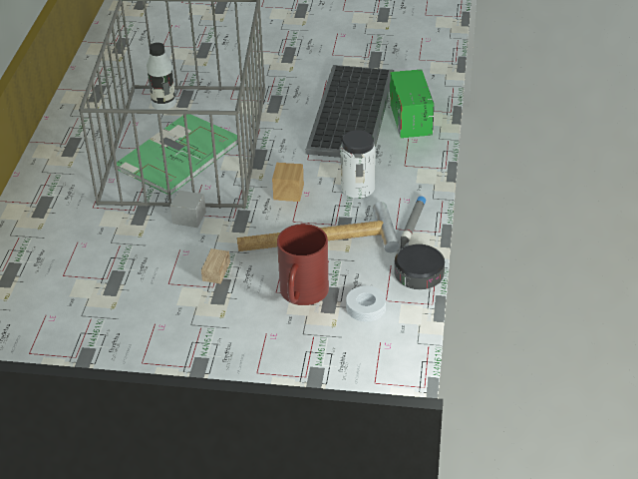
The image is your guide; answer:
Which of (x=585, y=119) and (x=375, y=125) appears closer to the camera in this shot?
(x=375, y=125)

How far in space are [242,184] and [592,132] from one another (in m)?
1.527

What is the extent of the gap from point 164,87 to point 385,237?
60.7 centimetres

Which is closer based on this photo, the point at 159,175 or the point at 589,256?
the point at 159,175

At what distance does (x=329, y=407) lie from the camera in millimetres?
1676

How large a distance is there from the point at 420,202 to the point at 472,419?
2.091 feet

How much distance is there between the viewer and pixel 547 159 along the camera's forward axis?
3318 millimetres

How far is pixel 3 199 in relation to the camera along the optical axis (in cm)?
226.5

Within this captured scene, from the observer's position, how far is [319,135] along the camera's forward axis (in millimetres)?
2366

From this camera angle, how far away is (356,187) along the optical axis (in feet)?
7.276

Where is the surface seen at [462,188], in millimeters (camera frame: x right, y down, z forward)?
(379, -136, 3231)

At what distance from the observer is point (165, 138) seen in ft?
7.801

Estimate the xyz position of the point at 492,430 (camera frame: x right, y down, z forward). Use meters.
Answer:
(0.371, 0.407, 2.603)

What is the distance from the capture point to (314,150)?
2.337m

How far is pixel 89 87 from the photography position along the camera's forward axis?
2.156 meters

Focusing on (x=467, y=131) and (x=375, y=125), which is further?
(x=467, y=131)

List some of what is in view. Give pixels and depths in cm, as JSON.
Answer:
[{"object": "can", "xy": [419, 266], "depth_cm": 204.6}, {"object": "hammer", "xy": [338, 233], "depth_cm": 213.9}]

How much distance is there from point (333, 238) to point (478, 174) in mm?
1217
